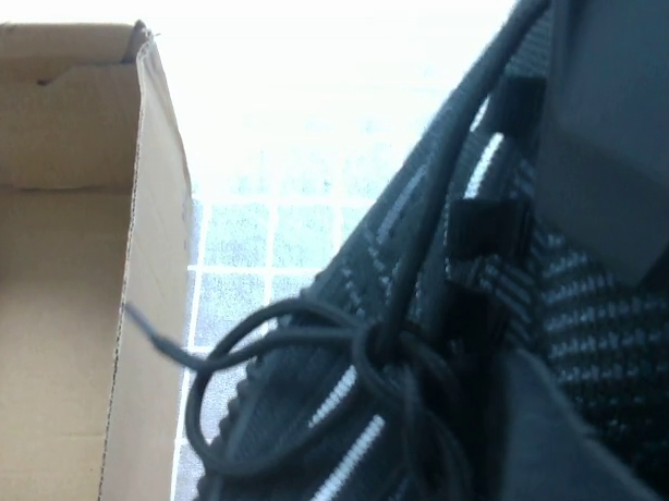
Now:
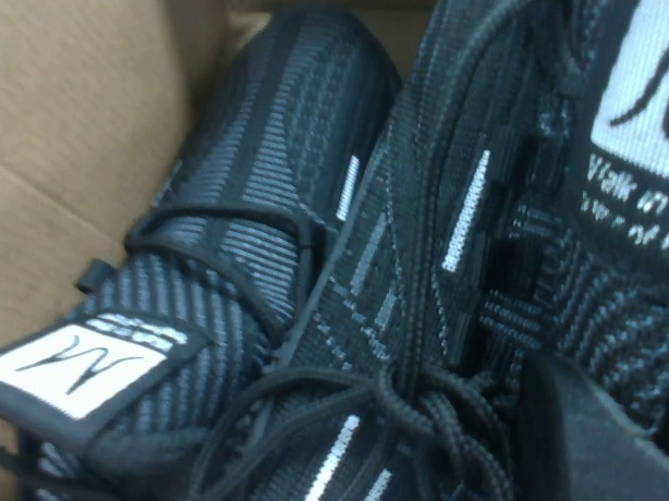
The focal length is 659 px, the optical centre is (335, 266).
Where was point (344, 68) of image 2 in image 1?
out of view
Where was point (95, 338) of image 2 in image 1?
out of view
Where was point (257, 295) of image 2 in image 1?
out of view
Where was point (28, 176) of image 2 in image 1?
out of view
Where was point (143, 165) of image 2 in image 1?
out of view
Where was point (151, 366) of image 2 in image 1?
out of view
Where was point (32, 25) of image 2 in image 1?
out of view
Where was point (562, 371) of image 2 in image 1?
on the gripper
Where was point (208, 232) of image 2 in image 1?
out of view
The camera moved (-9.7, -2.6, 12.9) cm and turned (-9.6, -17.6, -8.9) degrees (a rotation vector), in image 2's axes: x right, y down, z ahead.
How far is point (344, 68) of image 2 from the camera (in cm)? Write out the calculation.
Same point in image 1: out of view, so can't triangulate
Estimated depth ≈ 22.2 cm
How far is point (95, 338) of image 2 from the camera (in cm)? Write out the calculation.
Same point in image 1: out of view, so can't triangulate
Estimated depth ≈ 14.7 cm
